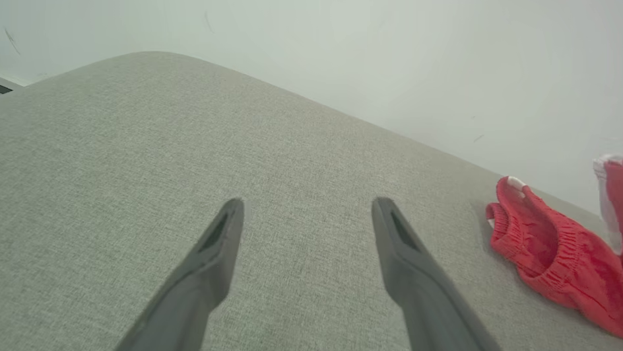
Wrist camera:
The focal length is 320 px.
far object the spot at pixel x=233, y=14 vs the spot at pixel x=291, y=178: The spot at pixel x=233, y=14
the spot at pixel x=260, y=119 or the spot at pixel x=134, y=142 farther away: The spot at pixel x=260, y=119
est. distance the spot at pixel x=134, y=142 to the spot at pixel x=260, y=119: 14cm
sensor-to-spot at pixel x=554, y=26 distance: 54cm
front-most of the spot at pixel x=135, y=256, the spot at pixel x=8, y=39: The spot at pixel x=135, y=256
